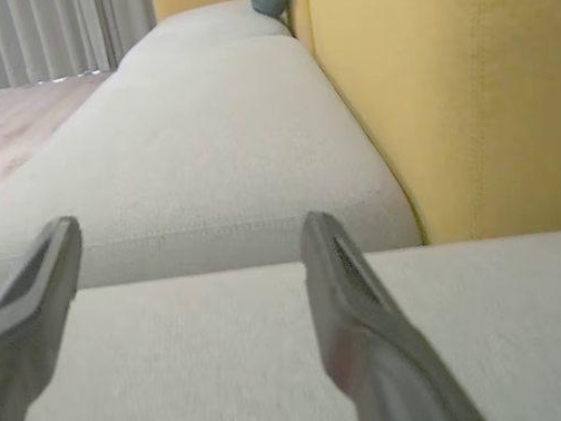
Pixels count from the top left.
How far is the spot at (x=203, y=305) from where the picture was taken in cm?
The spot at (x=203, y=305) sits 38.2 cm from the camera.

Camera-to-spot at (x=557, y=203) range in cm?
Looking through the camera, the spot at (x=557, y=203) is about 52.6 cm away.

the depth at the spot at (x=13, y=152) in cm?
Along the camera's viewing axis, the spot at (x=13, y=152) is 211.9 cm out.

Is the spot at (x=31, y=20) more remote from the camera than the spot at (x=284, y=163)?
yes

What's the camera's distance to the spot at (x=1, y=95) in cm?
The camera is separated from the spot at (x=1, y=95) by 345.5 cm.

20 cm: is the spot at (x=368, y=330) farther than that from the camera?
no

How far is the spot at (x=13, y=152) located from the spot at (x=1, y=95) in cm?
The direct distance between the spot at (x=13, y=152) and the spot at (x=1, y=95) works out to 164.5 cm.

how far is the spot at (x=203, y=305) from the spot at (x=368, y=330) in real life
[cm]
The segment joining the spot at (x=368, y=330) and the spot at (x=203, y=305) has a length of 30.8 cm.

